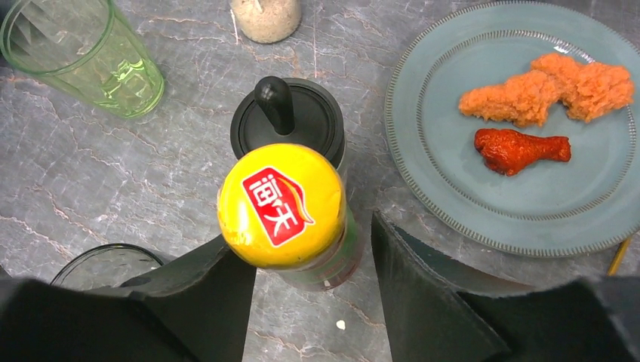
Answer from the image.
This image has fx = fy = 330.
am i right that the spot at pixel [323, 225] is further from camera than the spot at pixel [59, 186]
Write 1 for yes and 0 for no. 0
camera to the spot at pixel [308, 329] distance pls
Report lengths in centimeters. 24.8 cm
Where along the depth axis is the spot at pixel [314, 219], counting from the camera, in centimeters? 7.7 cm
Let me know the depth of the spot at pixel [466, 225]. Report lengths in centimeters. 24.3 cm
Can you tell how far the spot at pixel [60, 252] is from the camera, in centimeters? 28.0 cm
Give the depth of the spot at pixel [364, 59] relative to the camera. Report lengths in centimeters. 30.6 cm
